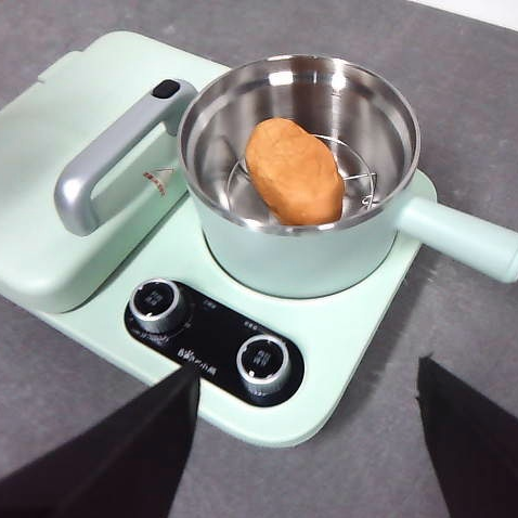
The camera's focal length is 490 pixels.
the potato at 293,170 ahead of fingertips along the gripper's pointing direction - 0.20 m.
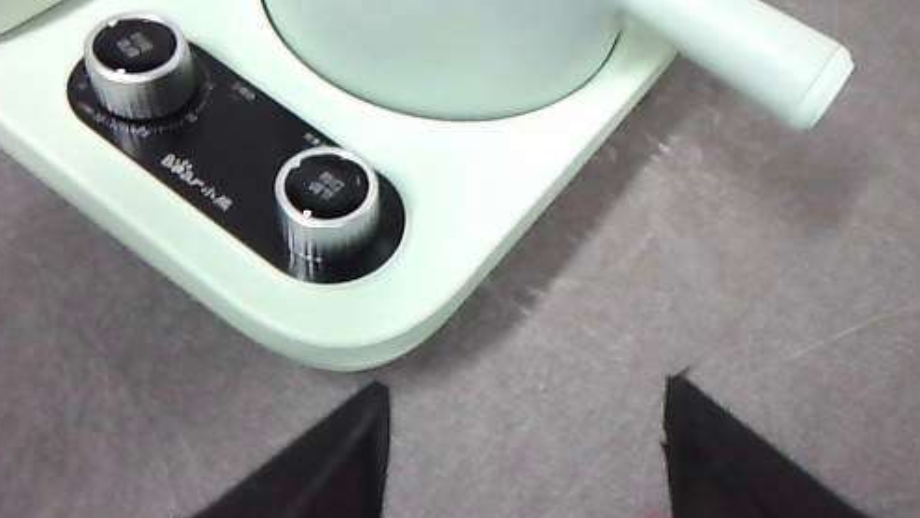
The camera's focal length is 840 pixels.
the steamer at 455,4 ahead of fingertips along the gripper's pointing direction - 0.17 m.
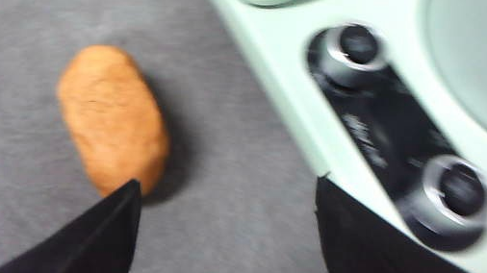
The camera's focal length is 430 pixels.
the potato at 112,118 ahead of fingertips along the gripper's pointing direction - 0.11 m.
